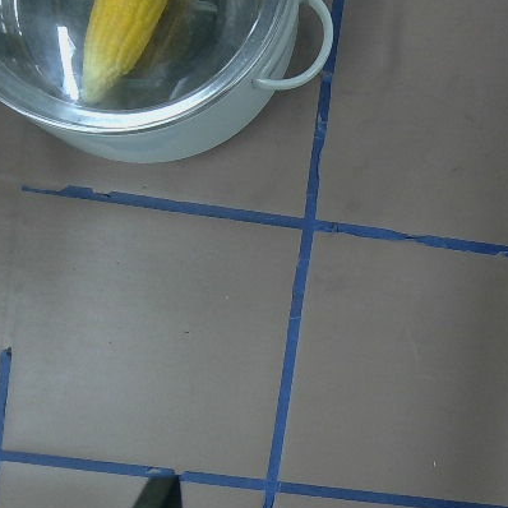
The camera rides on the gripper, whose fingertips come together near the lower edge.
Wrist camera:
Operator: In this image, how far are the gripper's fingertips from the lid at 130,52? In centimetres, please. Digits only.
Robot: 37.8
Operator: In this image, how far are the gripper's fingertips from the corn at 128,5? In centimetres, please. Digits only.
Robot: 38.1
